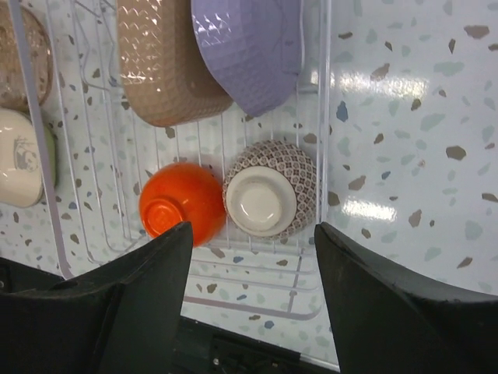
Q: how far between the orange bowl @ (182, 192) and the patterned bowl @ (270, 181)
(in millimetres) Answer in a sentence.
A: The distance separating the orange bowl @ (182, 192) and the patterned bowl @ (270, 181) is roughly 106 millimetres.
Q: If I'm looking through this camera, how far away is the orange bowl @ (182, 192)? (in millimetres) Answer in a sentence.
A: Along the camera's viewing axis, the orange bowl @ (182, 192) is 340 millimetres out.
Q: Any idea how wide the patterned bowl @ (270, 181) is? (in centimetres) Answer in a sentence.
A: The width across the patterned bowl @ (270, 181) works out to 9.5 centimetres.
